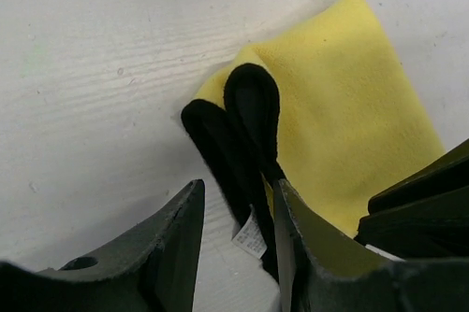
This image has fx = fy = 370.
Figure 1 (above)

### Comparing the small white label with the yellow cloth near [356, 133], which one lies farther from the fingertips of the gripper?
the yellow cloth

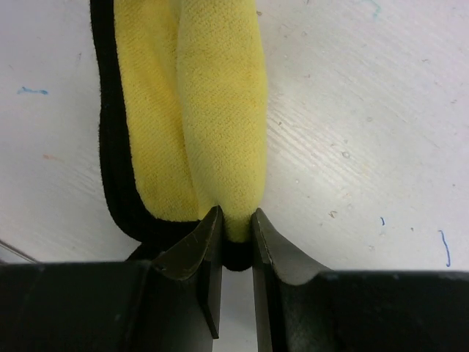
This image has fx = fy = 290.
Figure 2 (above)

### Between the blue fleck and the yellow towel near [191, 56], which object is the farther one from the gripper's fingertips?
the blue fleck

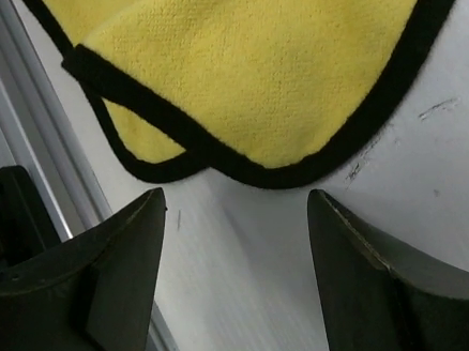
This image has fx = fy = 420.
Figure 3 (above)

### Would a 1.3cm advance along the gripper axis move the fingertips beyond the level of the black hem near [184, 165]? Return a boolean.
false

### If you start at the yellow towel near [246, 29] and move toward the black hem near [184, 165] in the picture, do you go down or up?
down

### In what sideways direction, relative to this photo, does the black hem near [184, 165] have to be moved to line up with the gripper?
right

